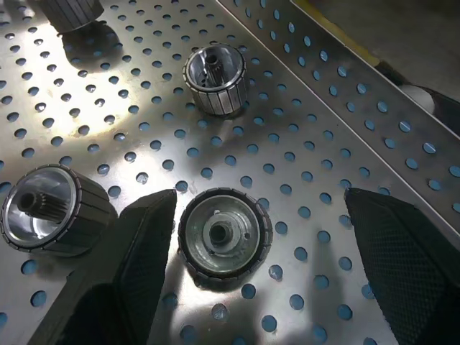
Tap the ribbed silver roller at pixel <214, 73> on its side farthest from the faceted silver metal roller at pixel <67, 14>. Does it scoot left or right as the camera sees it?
left

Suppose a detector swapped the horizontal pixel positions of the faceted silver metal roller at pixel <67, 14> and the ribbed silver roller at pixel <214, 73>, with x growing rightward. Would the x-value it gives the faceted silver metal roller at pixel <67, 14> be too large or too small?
too large

